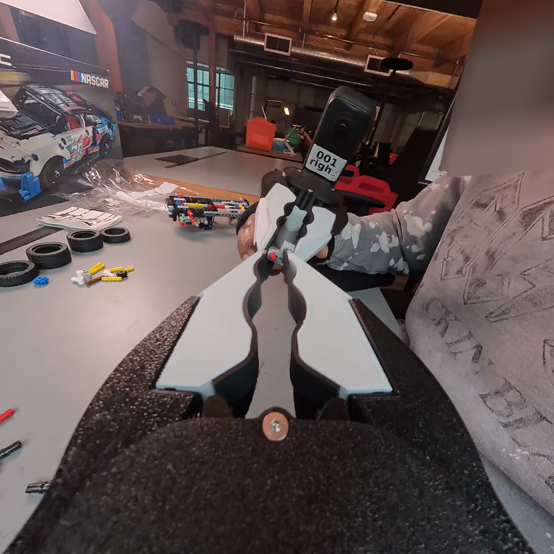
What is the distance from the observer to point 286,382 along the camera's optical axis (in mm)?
235

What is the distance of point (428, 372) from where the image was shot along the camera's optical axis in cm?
6.9

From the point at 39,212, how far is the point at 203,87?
240.51 inches

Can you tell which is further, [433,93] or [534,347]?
[433,93]

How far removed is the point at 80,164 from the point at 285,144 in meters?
2.823

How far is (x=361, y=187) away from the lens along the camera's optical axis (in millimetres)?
1044

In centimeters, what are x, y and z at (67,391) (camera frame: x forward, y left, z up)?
(19.5, 17.6, -9.6)

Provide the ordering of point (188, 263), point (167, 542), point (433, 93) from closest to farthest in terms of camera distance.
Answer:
1. point (167, 542)
2. point (188, 263)
3. point (433, 93)

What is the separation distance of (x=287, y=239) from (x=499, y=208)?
0.219 metres

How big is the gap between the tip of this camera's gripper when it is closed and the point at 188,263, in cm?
28.3

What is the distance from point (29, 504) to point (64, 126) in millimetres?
625

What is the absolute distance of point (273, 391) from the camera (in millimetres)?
225

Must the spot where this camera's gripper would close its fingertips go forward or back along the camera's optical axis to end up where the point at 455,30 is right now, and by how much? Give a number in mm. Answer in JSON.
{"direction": "forward", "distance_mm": 4125}

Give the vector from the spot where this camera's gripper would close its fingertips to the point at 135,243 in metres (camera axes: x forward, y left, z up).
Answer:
(0.263, 0.254, 0.045)

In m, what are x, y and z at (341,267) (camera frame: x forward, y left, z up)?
(0.413, -0.114, 0.018)

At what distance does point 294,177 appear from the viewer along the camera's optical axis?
0.791 feet

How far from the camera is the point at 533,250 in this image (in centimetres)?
18.9

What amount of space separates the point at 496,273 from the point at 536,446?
0.133 metres

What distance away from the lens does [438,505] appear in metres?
0.041

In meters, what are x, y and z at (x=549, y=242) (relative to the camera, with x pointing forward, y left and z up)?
(0.180, -0.211, 0.027)

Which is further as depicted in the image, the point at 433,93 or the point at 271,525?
the point at 433,93

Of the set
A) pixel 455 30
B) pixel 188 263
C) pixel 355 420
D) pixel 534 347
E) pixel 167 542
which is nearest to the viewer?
pixel 167 542

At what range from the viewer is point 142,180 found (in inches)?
25.42

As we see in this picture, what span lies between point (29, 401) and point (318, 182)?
1.072 ft

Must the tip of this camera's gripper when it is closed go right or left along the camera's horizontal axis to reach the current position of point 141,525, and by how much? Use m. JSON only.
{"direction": "left", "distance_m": 0.023}

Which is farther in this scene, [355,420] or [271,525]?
[355,420]

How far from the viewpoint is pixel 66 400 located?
19.0 cm
